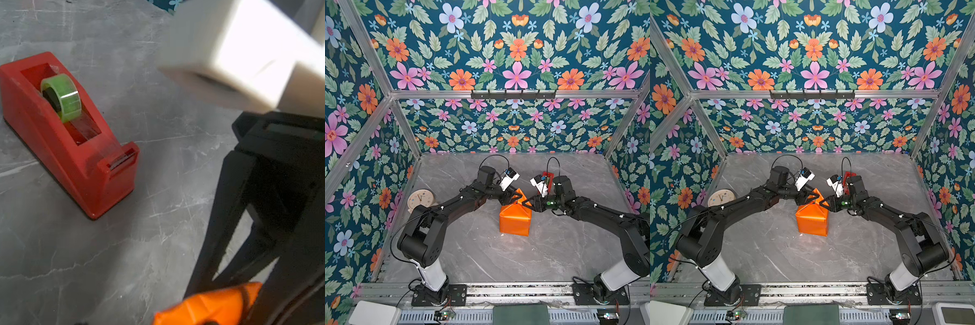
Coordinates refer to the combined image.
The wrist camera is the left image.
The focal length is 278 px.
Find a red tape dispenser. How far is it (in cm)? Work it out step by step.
Position in the image: (67, 134)
Opposite edges: (35, 156), (95, 104)
Size in the image = √((95 − 35)² + (156 − 104)²) = 79 px
True size ≈ 7.8 cm
Distance from the camera = focal length × true size ÷ size in the image = 278 × 7.8 ÷ 79 = 27.4 cm
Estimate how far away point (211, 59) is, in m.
0.068
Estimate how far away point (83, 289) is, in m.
0.238
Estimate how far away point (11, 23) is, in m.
0.410
